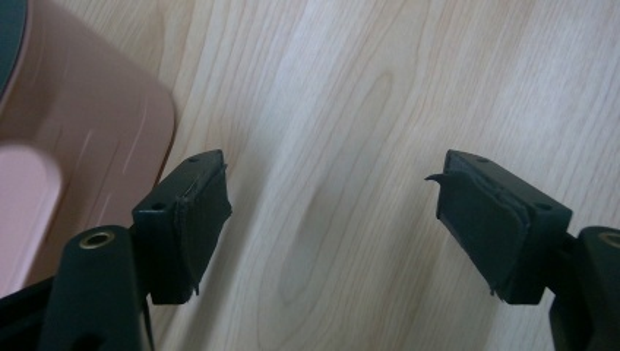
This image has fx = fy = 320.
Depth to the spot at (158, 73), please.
0.163 metres
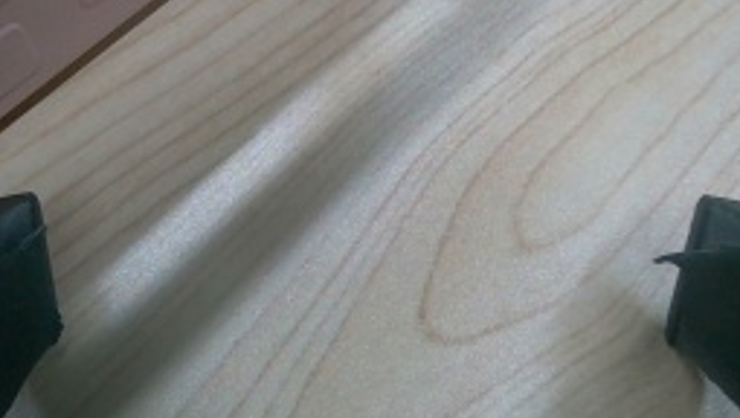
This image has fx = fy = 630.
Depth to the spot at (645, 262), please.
0.105 metres
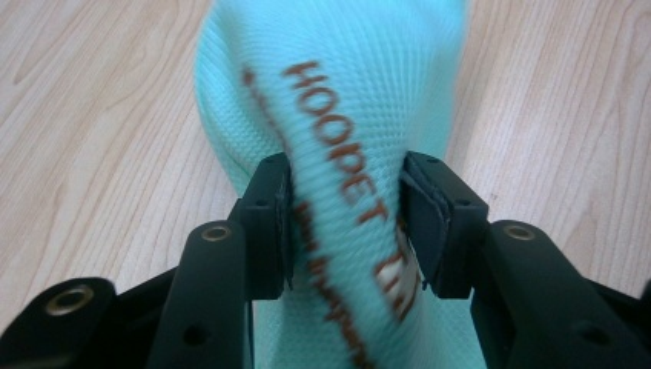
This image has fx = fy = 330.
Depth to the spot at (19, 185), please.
0.169 metres
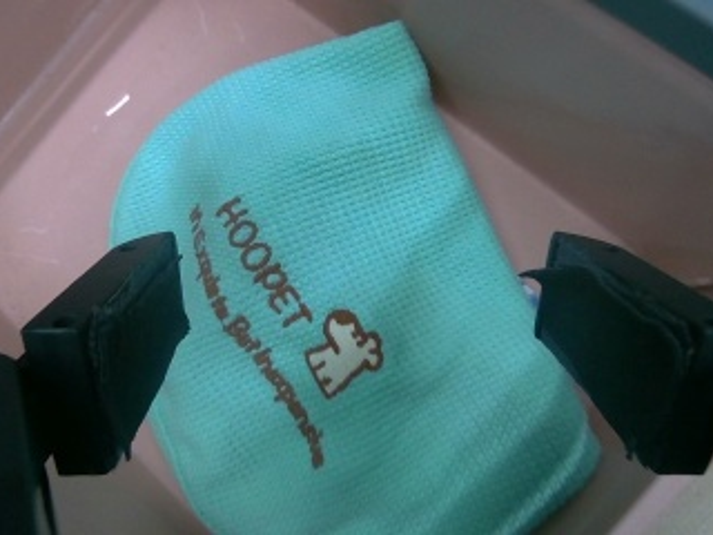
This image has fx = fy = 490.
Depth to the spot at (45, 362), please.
0.068 metres
